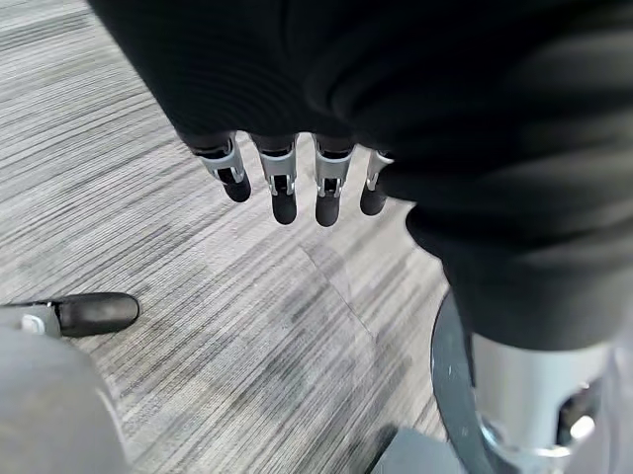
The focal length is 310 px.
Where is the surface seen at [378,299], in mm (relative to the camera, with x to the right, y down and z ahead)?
(125, 101, 706)

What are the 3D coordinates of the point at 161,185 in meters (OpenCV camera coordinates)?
(-0.271, -0.119, 0.519)

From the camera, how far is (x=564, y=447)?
6.6 cm

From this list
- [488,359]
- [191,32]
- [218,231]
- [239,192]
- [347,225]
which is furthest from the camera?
[347,225]

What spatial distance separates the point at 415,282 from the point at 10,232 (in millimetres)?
753

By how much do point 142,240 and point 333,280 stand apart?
35.8 cm

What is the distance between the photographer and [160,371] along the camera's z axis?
48.0 centimetres

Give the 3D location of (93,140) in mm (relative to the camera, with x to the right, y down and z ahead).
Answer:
(-358, -180, 481)

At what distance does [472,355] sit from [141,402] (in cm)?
53.2

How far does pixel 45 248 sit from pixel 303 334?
1.387 feet

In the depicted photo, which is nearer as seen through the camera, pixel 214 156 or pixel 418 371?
pixel 214 156

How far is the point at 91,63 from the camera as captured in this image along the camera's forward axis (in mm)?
494

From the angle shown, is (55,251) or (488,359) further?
(55,251)

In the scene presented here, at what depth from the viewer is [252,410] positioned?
1.760ft

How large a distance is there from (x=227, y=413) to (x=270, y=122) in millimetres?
555

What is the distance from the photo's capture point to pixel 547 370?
0.062 meters

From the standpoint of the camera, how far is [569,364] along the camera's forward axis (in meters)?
0.060

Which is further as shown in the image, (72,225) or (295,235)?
(295,235)

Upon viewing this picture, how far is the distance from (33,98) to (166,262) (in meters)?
0.304

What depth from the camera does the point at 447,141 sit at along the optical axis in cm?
4.9

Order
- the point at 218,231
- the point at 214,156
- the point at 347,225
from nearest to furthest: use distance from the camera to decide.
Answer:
the point at 214,156, the point at 218,231, the point at 347,225

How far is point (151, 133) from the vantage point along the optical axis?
52.3cm

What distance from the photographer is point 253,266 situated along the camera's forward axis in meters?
0.575
